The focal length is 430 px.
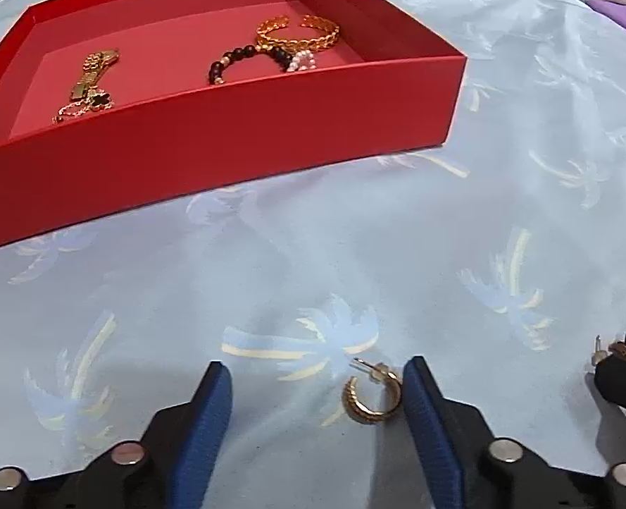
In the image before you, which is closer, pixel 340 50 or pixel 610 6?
pixel 340 50

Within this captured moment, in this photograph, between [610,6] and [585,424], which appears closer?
[585,424]

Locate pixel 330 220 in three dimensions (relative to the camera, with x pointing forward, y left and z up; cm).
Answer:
(17.1, -0.7, 1.4)

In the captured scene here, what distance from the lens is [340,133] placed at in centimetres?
18.1

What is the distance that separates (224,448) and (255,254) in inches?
2.85

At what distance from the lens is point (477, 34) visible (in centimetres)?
32.0

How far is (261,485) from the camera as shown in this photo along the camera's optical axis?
0.348ft

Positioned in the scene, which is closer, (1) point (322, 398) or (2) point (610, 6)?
(1) point (322, 398)

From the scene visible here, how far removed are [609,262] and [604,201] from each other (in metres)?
0.04

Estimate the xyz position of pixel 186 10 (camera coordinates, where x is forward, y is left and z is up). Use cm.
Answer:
(31.7, 10.8, 20.9)

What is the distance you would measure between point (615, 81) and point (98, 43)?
17.83 inches

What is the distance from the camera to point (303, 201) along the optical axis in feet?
0.58

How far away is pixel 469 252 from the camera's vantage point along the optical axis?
16.2cm

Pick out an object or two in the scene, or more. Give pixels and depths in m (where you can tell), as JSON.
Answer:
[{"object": "red open box", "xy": [201, 151], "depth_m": 0.164}, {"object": "gold hoop earring", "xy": [370, 398]}, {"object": "dark bead bracelet", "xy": [236, 63]}, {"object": "gold bangle", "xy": [296, 35]}]

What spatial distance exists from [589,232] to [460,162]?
0.07 metres

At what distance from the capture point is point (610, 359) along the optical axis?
11.7 cm

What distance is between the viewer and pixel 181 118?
14.9cm

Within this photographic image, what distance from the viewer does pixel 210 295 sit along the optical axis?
14.7cm
